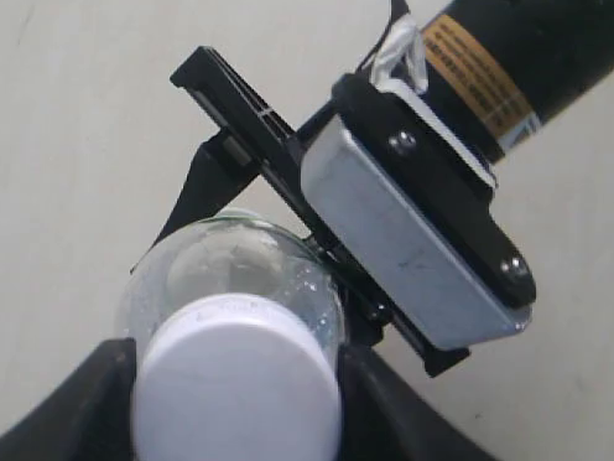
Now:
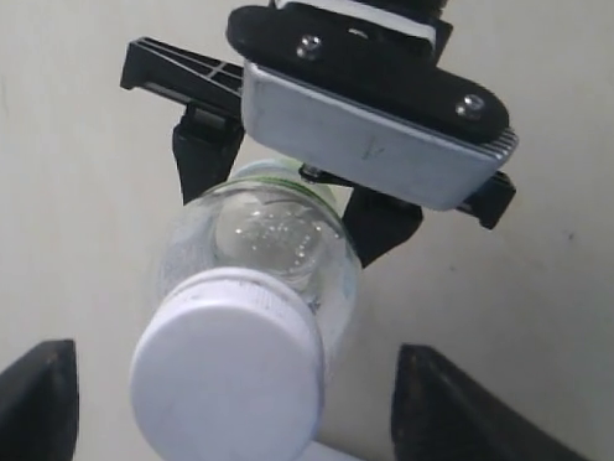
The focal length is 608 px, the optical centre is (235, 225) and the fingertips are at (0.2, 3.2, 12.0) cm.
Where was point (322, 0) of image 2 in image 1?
[419, 107]
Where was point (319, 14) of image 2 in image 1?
[413, 118]
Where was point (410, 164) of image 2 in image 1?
[439, 292]
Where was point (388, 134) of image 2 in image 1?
[436, 256]
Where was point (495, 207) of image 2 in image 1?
[445, 361]
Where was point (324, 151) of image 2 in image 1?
[367, 241]
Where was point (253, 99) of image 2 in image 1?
[329, 162]
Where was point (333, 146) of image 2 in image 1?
[379, 241]
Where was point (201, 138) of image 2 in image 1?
[220, 164]
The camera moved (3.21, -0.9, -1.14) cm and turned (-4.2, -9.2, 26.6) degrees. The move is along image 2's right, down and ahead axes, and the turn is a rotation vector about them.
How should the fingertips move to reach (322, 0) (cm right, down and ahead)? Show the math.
Same point in image 1: (419, 107)
Lens distortion: small
Without the rotation = (419, 107) rotated by (4.2, 9.2, -26.6) degrees = (443, -46)
Parallax in x = 443 - 322 = 121 px
Pixels from centre = 443 - 235 = 208 px
Depth = (focal length · move right - pixels from centre · move ahead) / parallax = (608 · 3.21 - 208 · (-1.14)) / 121 = (1951.68 - (-237.12)) / 121 = 2188.8 / 121 = 18.1 cm
Right of the camera = (x - centre x) · depth / focal length = (322 - 235) · 18.1 / 608 = 2.6 cm
Down from the camera = (y - centre y) · depth / focal length = (0 - 225) · 18.1 / 608 = -6.7 cm
From the fingertips = (right, down, depth) - fingertips = (2.6, -6.7, 18.1) - (0.2, 3.2, 12.0) = (2.4, -9.9, 6.1) cm
Would the fingertips close on that exact spot? no
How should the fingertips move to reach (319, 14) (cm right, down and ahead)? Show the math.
Same point in image 1: (413, 118)
Lens distortion: small
Without the rotation = (413, 118) rotated by (4.2, 9.2, -26.6) degrees = (442, -32)
Parallax in x = 442 - 319 = 123 px
Pixels from centre = 442 - 235 = 207 px
Depth = (focal length · move right - pixels from centre · move ahead) / parallax = (608 · 3.21 - 207 · (-1.14)) / 123 = (1951.68 - (-235.98)) / 123 = 2187.66 / 123 = 17.8 cm
Right of the camera = (x - centre x) · depth / focal length = (319 - 235) · 17.8 / 608 = 2.5 cm
Down from the camera = (y - centre y) · depth / focal length = (14 - 225) · 17.8 / 608 = -6.2 cm
From the fingertips = (right, down, depth) - fingertips = (2.5, -6.2, 17.8) - (0.2, 3.2, 12.0) = (2.3, -9.4, 5.8) cm
Would the fingertips close on that exact spot? no
